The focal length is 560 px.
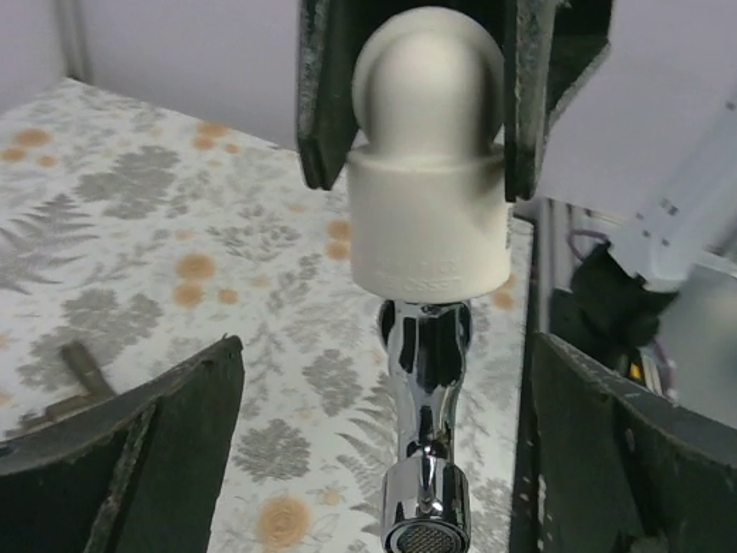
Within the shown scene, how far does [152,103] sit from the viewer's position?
811 millimetres

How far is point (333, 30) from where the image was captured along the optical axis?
4.22 inches

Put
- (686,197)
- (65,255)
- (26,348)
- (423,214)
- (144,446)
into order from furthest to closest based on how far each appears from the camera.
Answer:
(65,255), (26,348), (686,197), (423,214), (144,446)

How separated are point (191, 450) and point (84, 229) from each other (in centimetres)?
57.3

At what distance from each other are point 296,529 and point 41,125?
614mm

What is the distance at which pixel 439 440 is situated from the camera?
0.136m

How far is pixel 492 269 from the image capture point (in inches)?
4.68

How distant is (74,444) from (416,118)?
7.9 centimetres

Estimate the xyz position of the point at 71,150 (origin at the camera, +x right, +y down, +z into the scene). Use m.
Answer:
(-0.368, -0.156, 0.701)

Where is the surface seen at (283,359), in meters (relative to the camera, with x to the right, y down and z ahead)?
(-0.081, 0.080, 0.536)

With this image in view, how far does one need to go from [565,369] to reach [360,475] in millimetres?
383

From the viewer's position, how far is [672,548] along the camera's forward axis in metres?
0.072

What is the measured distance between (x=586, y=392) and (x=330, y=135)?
7.0 centimetres

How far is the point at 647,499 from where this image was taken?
0.079 metres

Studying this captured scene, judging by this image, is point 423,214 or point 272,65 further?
point 272,65

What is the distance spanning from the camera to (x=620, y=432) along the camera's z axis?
0.288 ft

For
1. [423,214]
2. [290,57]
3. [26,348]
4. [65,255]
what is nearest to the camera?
[423,214]

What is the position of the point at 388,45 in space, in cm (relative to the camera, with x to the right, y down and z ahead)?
(0.4, -4.5, 10.8)

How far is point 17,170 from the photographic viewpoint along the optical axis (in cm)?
65.9

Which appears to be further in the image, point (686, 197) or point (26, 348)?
point (26, 348)

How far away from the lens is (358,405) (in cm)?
51.5

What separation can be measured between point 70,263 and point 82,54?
1.410 ft

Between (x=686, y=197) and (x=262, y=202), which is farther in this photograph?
(x=262, y=202)
